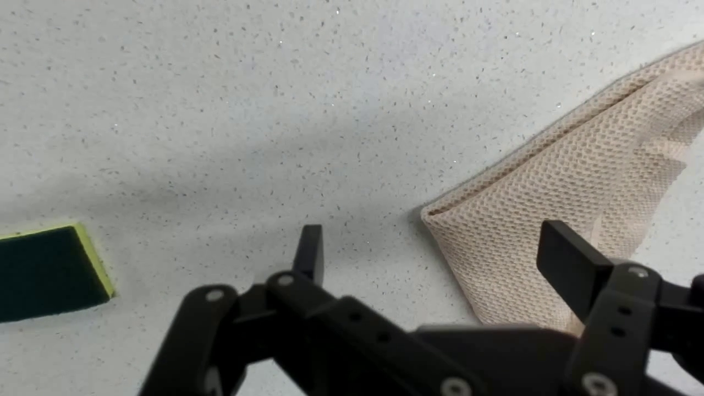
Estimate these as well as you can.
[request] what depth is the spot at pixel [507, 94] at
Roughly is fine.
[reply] About 29 centimetres.
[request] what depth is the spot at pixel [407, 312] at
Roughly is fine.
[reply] About 36 centimetres.
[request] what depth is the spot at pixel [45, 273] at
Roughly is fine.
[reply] About 31 centimetres.
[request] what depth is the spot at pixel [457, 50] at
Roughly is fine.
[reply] About 28 centimetres.
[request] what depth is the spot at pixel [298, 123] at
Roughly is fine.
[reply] About 29 centimetres.
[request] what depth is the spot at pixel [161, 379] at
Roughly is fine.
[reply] About 8 centimetres.
